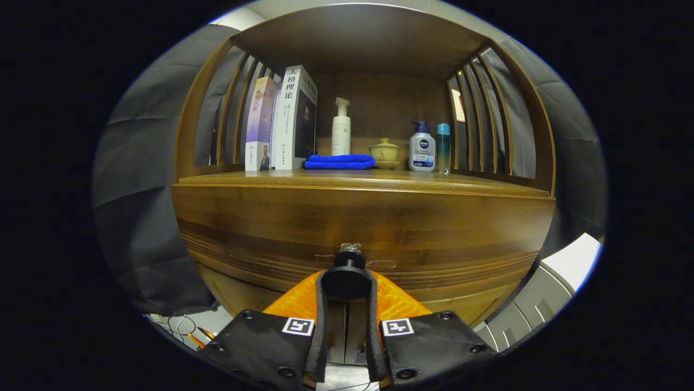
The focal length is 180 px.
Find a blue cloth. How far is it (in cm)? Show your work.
Location: (345, 162)
Endpoints: (304, 162), (374, 162)
Size in the image = 374 - 304 = 70 px
Real size ≈ 13.4 cm
Distance = focal length * real size / size in the image = 180 * 13.4 / 70 = 34.5 cm
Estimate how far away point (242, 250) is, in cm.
16.3
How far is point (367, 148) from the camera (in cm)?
46.2
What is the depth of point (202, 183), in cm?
15.6
